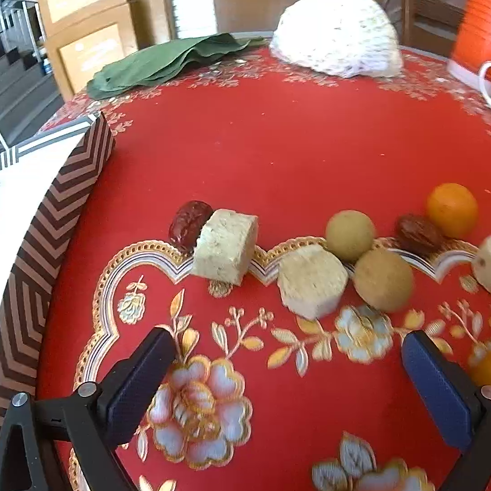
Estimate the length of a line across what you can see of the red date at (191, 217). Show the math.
True size ≈ 2.7 cm
Edges: (176, 248), (200, 200)
Apparent size = √((200 - 176)² + (248 - 200)²) = 54 px
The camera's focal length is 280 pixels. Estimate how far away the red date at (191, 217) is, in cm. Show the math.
Depth = focal length × true size / apparent size = 280 × 2.7 / 54 = 14.0 cm
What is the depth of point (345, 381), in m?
0.11
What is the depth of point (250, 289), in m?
0.13
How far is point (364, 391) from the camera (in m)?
0.10
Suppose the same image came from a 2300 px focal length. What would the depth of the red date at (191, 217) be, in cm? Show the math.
Depth = focal length × true size / apparent size = 2300 × 2.7 / 54 = 115.0 cm
